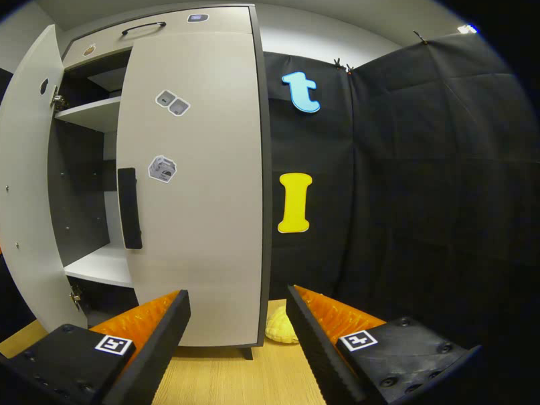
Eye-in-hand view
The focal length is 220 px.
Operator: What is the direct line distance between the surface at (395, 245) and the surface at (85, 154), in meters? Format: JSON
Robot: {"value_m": 1.267}
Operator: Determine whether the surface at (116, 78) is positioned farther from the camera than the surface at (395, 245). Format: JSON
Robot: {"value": false}
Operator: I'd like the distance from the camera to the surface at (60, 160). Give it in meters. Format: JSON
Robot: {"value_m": 0.335}
